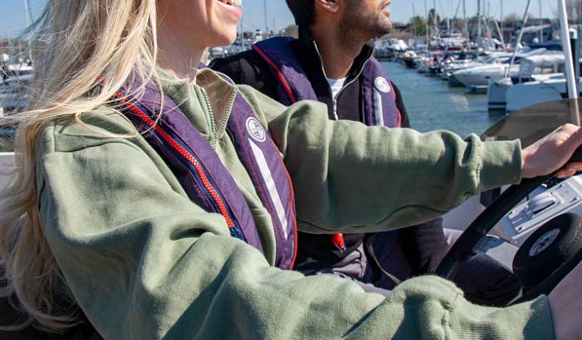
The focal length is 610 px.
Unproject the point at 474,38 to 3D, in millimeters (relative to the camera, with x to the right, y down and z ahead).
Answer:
(16880, -12107, 54212)

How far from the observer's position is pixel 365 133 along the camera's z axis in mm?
1634

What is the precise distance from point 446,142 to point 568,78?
288 centimetres

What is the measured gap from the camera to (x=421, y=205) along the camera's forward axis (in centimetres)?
162

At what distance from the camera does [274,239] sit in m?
1.30

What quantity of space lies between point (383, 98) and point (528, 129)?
722 millimetres

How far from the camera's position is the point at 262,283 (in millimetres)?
823

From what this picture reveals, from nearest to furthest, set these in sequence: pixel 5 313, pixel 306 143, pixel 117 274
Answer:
pixel 117 274, pixel 5 313, pixel 306 143

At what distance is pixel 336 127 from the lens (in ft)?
5.44

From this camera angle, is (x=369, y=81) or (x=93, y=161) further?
(x=369, y=81)

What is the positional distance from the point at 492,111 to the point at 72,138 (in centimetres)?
2312

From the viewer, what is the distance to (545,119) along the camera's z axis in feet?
9.20

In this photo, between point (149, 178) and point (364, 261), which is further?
point (364, 261)

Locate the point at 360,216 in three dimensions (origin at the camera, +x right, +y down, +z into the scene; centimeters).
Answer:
(19, 13, 164)

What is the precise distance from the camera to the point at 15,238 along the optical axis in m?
1.42

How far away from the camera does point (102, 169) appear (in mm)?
984

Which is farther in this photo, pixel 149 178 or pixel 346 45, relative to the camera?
pixel 346 45

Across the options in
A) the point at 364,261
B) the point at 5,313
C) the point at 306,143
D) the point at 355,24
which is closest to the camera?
the point at 5,313

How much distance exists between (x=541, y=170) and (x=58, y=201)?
47.9 inches

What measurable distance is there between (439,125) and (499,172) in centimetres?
2066

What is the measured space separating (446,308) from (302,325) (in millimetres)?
183

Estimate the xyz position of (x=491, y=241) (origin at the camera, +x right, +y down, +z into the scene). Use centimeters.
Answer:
(79, 28, 236)

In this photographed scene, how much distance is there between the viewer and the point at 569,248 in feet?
4.62
